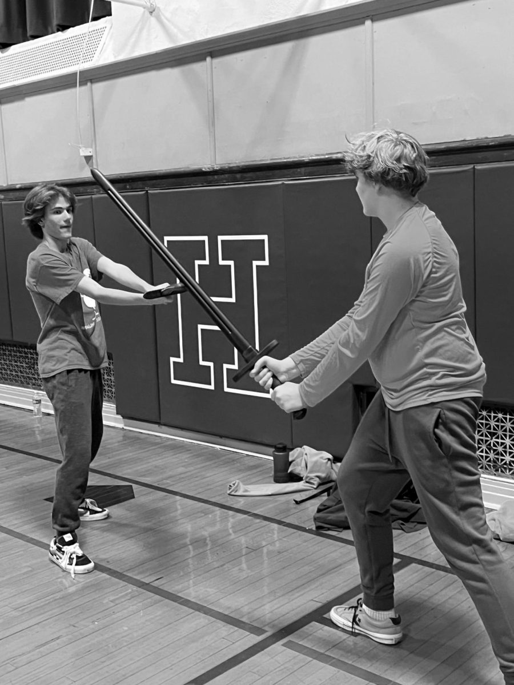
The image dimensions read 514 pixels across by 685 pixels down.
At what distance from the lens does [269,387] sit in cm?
265

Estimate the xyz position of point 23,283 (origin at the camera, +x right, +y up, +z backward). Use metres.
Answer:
(-1.89, 0.47, -6.20)

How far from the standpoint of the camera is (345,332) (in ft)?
7.43

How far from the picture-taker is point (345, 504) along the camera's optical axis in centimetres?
247

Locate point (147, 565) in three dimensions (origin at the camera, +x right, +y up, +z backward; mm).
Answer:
(-472, -963, -3311)

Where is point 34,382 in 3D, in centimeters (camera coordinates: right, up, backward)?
(-188, -34, -648)

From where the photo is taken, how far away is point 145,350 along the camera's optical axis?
5.32 meters

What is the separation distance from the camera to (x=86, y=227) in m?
5.59

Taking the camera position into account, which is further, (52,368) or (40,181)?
(40,181)

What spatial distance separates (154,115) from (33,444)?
239 cm

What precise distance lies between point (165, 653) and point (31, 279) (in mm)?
1620

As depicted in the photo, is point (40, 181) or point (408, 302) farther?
point (40, 181)

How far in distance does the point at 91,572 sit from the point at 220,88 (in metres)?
2.97

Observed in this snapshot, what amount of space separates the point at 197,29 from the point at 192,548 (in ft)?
10.2

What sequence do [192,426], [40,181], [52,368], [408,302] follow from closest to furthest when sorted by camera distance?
[408,302]
[52,368]
[192,426]
[40,181]

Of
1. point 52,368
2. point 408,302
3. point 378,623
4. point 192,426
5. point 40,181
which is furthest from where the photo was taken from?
point 40,181

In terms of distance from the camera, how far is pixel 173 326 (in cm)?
511

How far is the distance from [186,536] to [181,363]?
170cm

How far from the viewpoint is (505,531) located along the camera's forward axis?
3393 millimetres

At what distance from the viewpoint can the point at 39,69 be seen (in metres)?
5.98

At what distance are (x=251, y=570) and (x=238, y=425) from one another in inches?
65.9

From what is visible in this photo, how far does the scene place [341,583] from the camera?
3062 mm

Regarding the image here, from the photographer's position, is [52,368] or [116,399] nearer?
[52,368]
